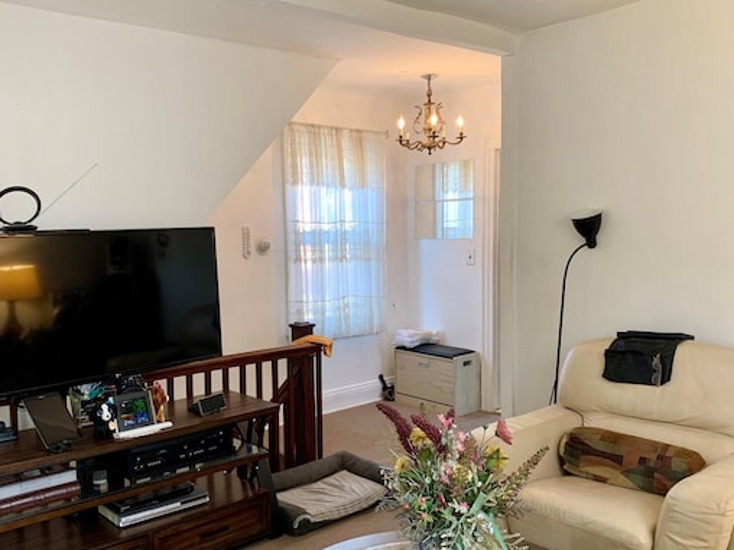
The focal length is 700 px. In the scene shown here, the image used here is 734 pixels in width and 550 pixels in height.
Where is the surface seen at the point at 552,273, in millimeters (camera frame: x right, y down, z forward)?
(1017, -6, 3895)

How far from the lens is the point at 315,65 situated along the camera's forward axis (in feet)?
13.6

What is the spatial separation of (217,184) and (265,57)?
2.44ft

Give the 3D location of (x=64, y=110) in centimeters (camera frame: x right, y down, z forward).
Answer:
(-137, -74, 315)

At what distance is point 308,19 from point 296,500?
93.9 inches

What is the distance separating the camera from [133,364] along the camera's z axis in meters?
2.95

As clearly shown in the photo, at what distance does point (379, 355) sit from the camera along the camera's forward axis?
6035mm

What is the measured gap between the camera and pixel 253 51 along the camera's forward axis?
380 centimetres

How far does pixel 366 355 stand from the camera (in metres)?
5.93

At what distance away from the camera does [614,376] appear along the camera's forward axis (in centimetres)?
320

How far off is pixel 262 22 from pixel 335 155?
7.13 ft

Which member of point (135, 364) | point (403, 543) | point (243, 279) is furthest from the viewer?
point (243, 279)

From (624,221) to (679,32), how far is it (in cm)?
89

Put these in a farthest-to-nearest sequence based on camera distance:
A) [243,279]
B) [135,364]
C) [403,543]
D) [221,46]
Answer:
[243,279] > [221,46] > [135,364] > [403,543]

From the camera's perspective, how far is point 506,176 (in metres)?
4.07

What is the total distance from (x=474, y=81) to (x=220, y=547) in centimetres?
374

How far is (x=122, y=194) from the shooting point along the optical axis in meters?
3.41

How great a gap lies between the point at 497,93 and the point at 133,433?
3882mm

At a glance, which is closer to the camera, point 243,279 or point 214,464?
point 214,464

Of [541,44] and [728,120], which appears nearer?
[728,120]

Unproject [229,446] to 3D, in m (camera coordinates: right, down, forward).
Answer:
(-0.63, 0.79, 3.16)

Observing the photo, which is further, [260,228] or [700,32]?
[260,228]

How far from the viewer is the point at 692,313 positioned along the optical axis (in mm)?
3330
